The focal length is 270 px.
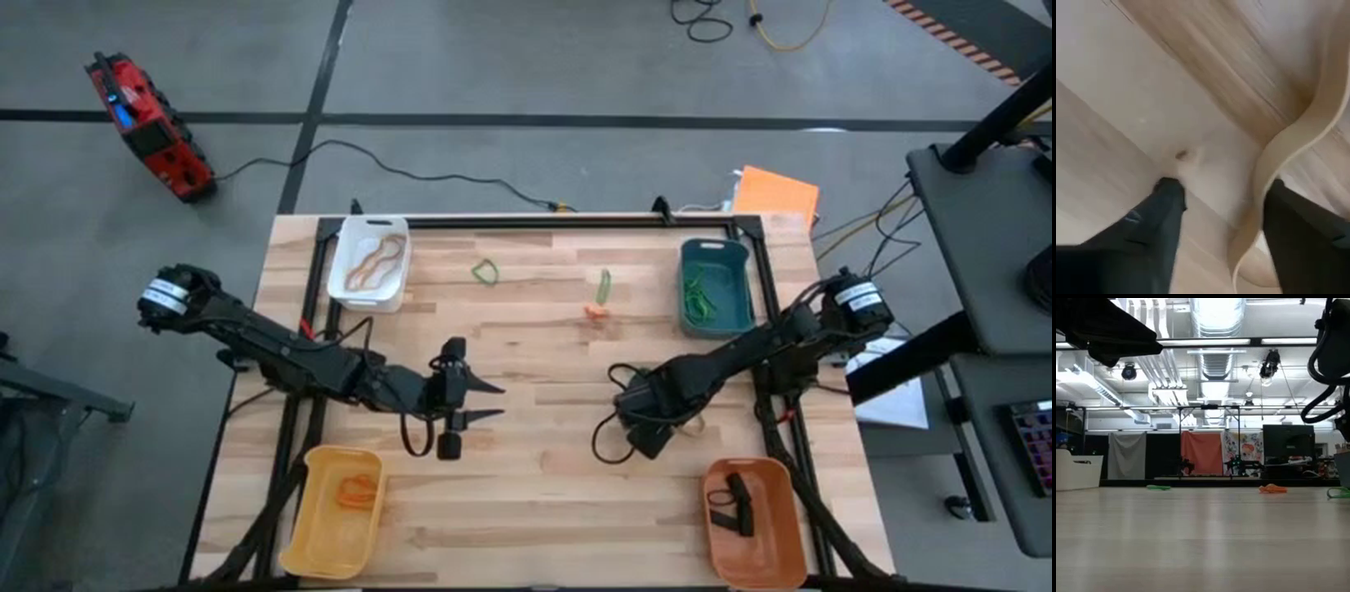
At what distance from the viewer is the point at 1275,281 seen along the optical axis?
0.13 m

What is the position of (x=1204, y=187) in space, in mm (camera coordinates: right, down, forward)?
(0, 16, 104)

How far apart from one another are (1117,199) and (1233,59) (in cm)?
6.8

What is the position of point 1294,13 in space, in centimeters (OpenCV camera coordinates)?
(2.7, -4.0, 7.9)

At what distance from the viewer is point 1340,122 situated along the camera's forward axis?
0.09 metres

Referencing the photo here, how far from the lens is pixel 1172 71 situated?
0.08 meters

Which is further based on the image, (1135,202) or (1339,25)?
(1135,202)

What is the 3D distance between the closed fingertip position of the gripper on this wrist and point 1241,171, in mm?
13

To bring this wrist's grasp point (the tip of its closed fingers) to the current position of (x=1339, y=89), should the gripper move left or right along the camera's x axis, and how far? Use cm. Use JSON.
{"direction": "right", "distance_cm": 3.1}

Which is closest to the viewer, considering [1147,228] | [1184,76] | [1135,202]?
[1147,228]

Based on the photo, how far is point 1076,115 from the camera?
3.51 inches

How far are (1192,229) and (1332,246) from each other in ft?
0.21

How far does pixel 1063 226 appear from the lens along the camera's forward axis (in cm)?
11.0

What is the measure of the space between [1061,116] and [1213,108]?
0.169 ft

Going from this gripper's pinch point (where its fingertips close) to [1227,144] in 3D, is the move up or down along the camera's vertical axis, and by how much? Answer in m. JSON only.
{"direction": "up", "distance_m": 0.019}

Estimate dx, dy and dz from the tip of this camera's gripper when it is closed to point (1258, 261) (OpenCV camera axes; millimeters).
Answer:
(17, 35, 13)

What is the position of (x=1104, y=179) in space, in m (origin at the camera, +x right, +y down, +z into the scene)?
(-0.038, 0.013, 0.101)

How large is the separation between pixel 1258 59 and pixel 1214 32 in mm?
16

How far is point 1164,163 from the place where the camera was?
99 mm

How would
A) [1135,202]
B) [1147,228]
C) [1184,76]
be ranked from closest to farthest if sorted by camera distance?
[1147,228]
[1184,76]
[1135,202]

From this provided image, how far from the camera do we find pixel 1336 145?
0.10m

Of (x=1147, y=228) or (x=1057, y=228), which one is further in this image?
(x=1057, y=228)

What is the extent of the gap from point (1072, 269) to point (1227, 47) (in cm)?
7.1

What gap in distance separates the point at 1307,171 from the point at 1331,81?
35 mm

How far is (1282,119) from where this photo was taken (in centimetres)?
9.3

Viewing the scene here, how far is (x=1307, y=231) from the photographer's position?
0.07 meters

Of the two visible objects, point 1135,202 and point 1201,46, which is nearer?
point 1201,46
